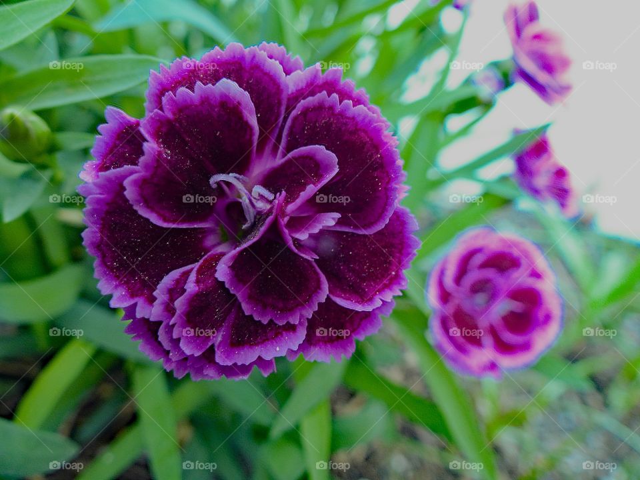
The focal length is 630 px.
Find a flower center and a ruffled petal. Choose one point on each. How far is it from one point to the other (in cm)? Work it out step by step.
Flower center: pixel (244, 196), depth ≈ 8.0 cm
Ruffled petal: pixel (133, 244), depth ≈ 8.1 cm
Gap across the image ≈ 1.6 cm
Depth gap = 8.1 - 8.0 = 0.1 cm
Straight-line distance = √(gap across the image² + depth gap²) = √(1.6² + 0.1²) = 1.6 cm
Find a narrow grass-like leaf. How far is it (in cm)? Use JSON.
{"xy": [395, 397], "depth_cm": 11.9}
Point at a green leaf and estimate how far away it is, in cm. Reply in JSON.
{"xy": [492, 156], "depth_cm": 13.1}
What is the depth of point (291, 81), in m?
0.084
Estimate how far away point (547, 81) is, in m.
0.114
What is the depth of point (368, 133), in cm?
8.2
